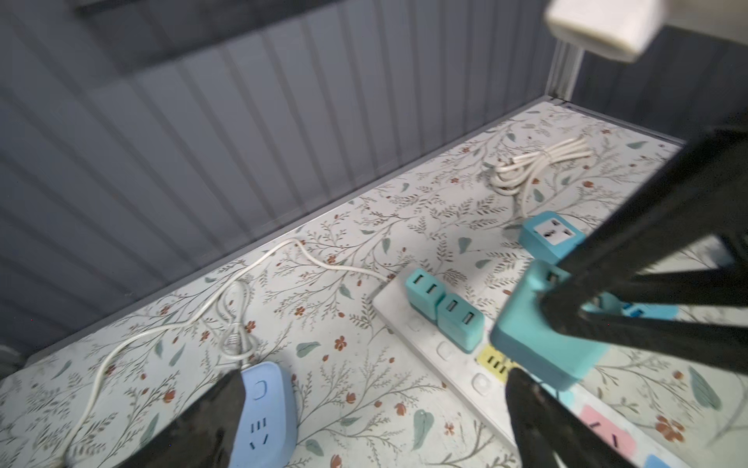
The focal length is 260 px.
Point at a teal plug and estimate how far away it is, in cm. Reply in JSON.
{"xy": [424, 288], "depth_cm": 27.2}
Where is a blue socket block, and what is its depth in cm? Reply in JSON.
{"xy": [559, 358], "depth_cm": 12.0}
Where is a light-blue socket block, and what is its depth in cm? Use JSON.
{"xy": [549, 236], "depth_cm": 33.2}
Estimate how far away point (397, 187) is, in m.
0.509
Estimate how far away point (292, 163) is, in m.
0.473
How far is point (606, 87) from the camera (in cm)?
55.6
